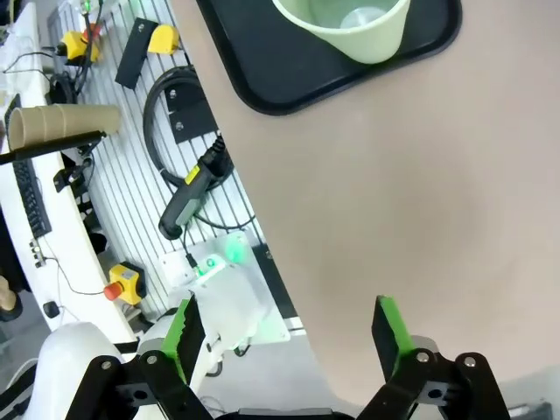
Question: Which is further off, the point at (101, 262) or the point at (476, 97)?
1. the point at (476, 97)
2. the point at (101, 262)
Answer: 2

Question: Tell me which of the point at (506, 24) and the point at (546, 225) is more distant from the lens.
1. the point at (506, 24)
2. the point at (546, 225)
Answer: 2

Question: What's the depth of the point at (388, 270) in this frame?
1. 0.35 m
2. 0.16 m
Answer: 1

Question: What's the depth to the point at (108, 223)?
1. 0.33 m
2. 3.24 m
3. 0.70 m
4. 1.51 m
Answer: 3

Question: Can you tell how far the point at (380, 250) is from the camera?
1. 0.98 m
2. 0.20 m
3. 0.34 m
4. 0.58 m
Answer: 3

